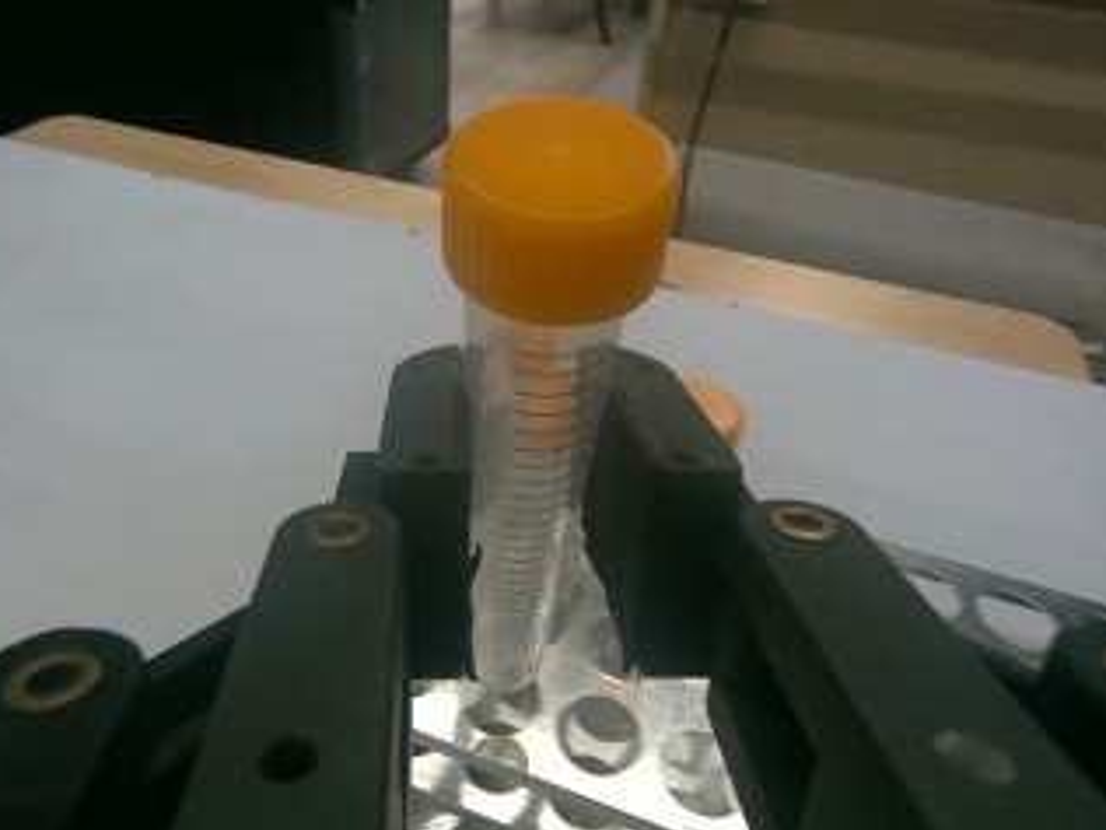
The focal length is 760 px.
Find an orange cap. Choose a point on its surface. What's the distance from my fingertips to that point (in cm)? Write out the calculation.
Where the fingertips would meet: at (531, 464), depth ≈ 11.2 cm
Orange cap: at (558, 166), depth ≈ 6.1 cm
Ahead = object depth - fingertip depth = 6.1 - 11.2 = -5.1 cm
Right of the fingertips ≈ -0.2 cm
Down from the fingertips ≈ -2.7 cm
Distance = √(ahead² + right² + down²) = √((-5.1)² + (-0.2)² + (-2.7)²) = 5.8 cm
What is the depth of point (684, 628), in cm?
8.1
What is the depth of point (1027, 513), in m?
0.321
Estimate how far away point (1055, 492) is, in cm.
33.1
